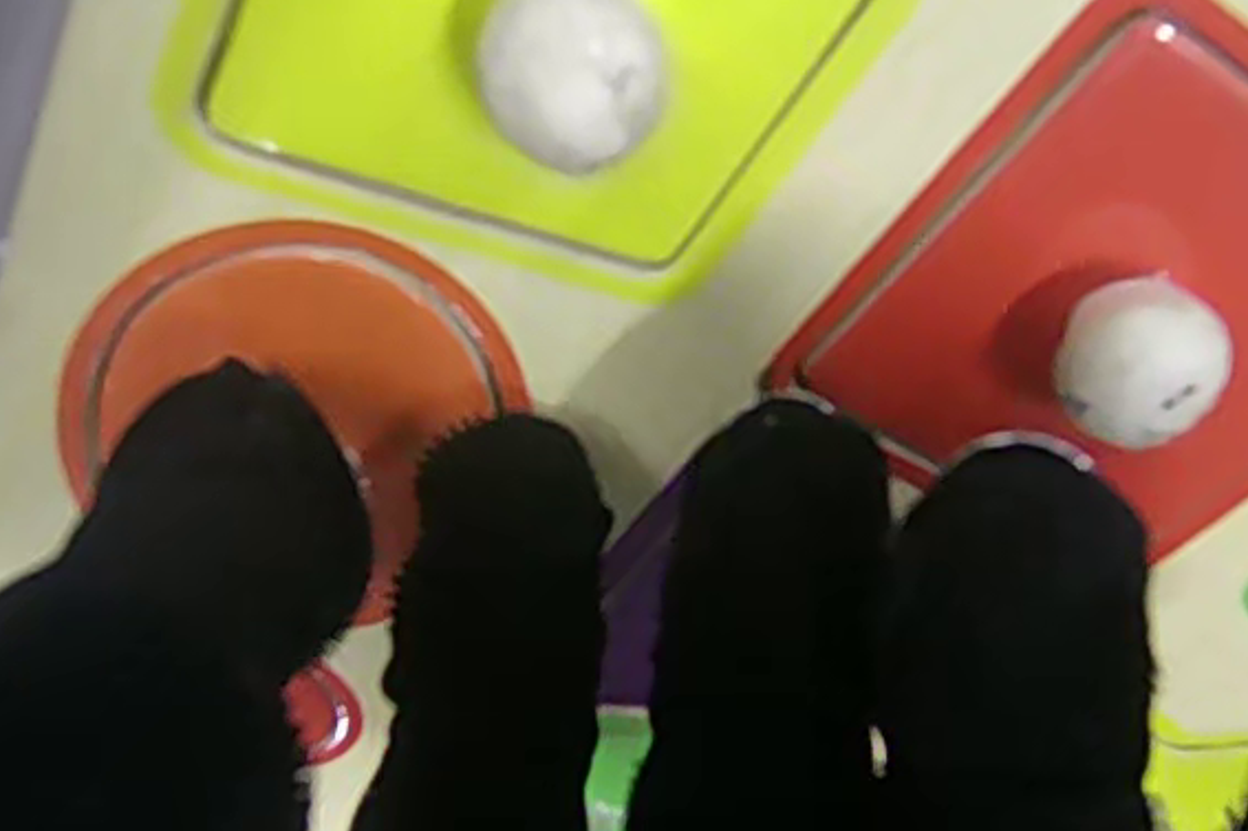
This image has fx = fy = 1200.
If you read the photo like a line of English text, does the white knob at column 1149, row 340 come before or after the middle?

after

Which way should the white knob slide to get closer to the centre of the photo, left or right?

left

